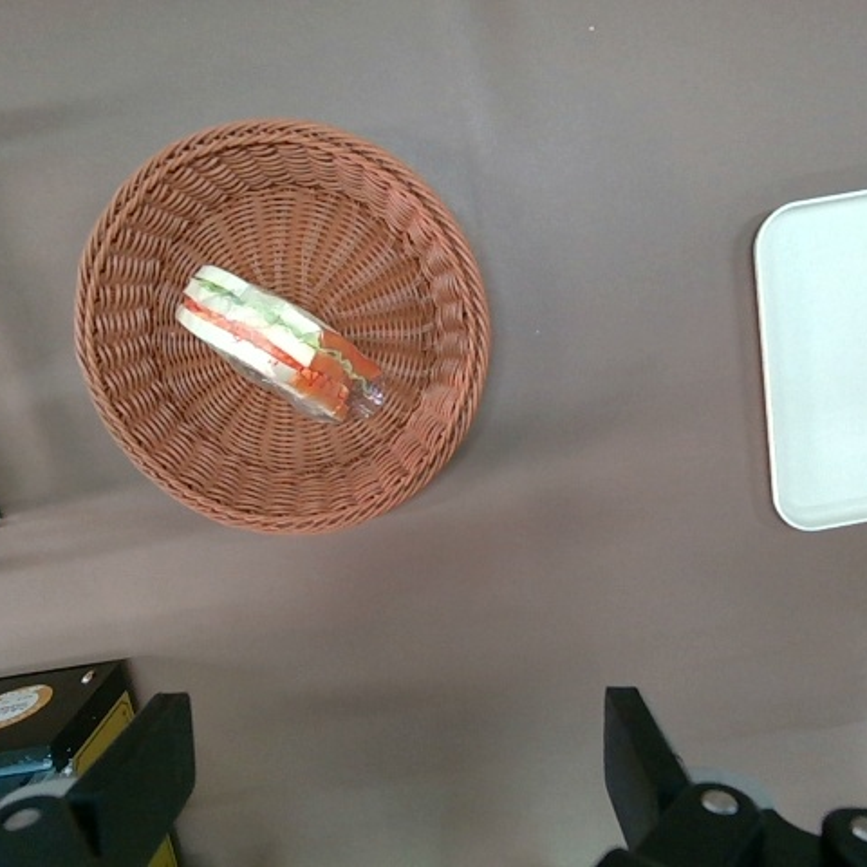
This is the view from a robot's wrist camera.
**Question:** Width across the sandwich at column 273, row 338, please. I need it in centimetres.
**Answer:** I'd estimate 5.3 cm.

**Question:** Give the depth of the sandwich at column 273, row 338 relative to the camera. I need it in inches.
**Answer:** I'd estimate 17.4 in.

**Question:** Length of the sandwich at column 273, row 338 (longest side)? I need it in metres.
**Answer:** That's around 0.165 m.

